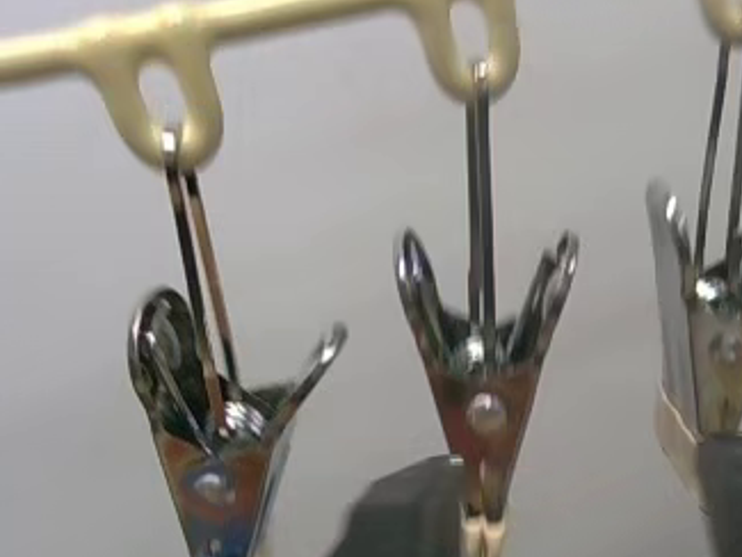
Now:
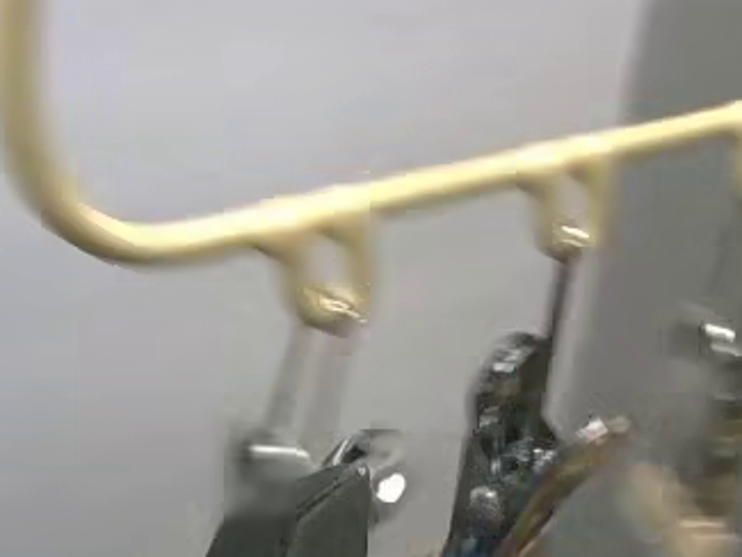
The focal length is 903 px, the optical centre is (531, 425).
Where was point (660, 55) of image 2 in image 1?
out of view
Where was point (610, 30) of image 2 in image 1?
out of view
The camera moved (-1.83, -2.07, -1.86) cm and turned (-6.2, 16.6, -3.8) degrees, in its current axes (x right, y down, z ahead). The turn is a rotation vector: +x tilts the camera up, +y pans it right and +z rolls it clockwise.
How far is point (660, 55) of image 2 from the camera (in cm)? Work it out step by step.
In image 1: out of view, so can't triangulate
Depth: about 91.7 cm
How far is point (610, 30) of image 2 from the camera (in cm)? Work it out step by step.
In image 1: out of view, so can't triangulate
Depth: about 90.4 cm
